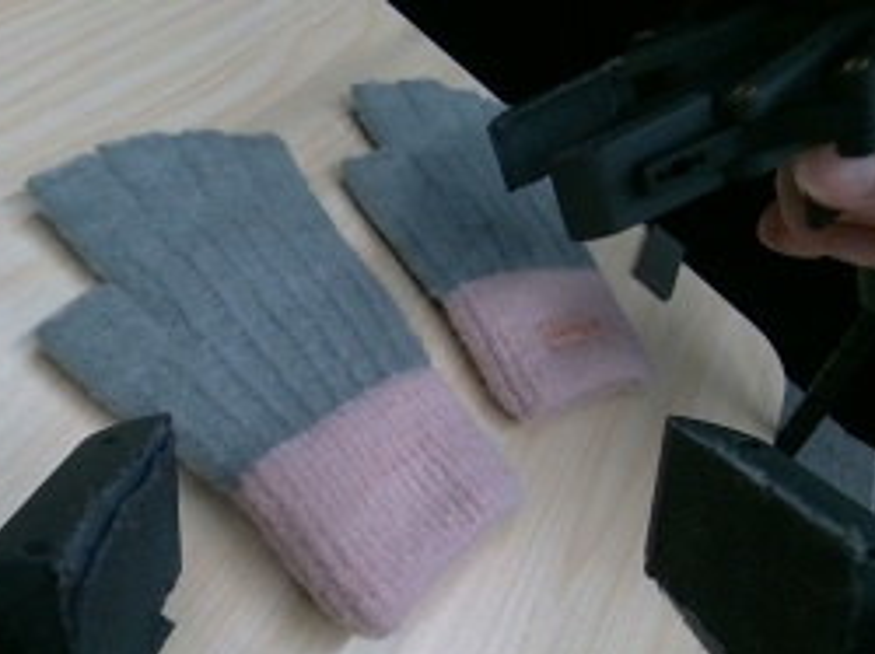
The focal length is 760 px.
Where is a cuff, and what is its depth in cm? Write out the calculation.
Position in the image: (379, 491)
Endpoints: (320, 420), (443, 572)
Size in the image = √((443 − 320)² + (572 − 420)²) = 196 px
Physical size ≈ 5.1 cm
Distance from the camera = focal length × physical size / size in the image = 760 × 5.1 / 196 = 19.8 cm
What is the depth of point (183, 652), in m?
0.177
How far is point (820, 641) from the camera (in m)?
0.073
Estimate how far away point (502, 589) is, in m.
0.225
